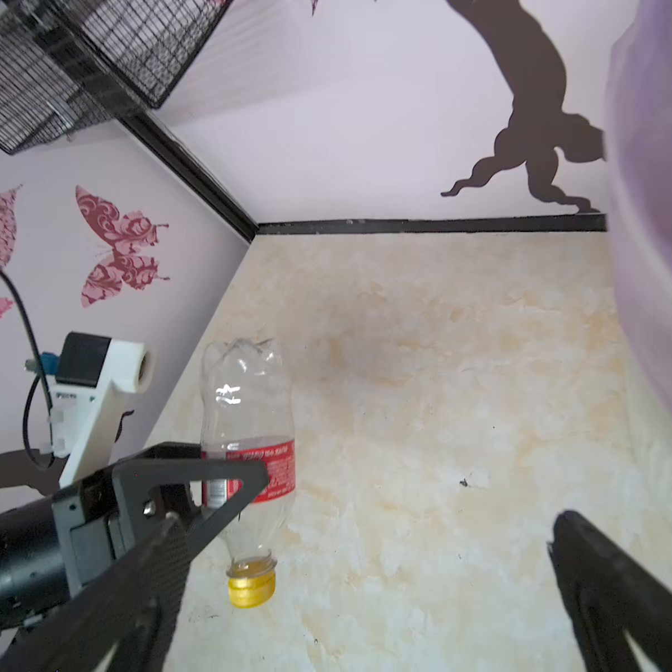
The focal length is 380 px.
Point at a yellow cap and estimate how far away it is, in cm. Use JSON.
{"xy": [252, 583], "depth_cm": 20.5}
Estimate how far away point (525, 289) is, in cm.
43.7
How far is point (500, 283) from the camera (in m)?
0.456
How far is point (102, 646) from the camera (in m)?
0.064
